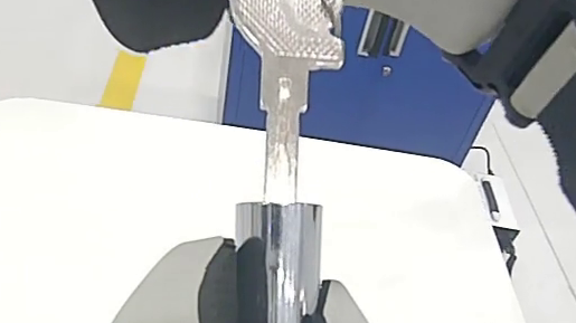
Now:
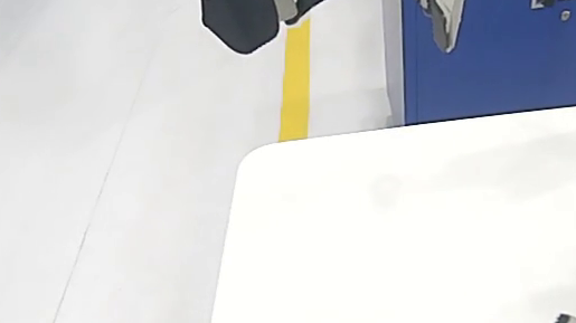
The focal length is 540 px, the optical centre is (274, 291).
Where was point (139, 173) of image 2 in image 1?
out of view
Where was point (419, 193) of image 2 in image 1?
[178, 194]
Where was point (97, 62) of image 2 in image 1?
out of view
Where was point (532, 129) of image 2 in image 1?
[315, 157]
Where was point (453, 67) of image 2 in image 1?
hidden
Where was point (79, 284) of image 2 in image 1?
out of view
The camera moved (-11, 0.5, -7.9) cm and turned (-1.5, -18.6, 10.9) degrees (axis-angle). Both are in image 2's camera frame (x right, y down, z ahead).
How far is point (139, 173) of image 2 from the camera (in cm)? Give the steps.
Match in image 1: out of view, so can't triangulate
Depth by eye ≈ 178.9 cm
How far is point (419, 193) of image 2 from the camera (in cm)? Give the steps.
Match in image 1: (178, 194)
Lens distortion: small
With the camera's turn undone = (178, 194) rotated by (1.5, 18.6, -10.9) degrees = (336, 183)
Disparity in x = 336 − 419 = -83 px
Pixels from centre = 336 − 274 = 62 px
Depth = (focal length × move right − pixels from centre × move ahead) / disparity = (540 × (-11) − 62 × (-7.9)) / (-83) = (-5940 − (-489.8)) / (-83) = -5450.2 / (-83) = 65.7 cm
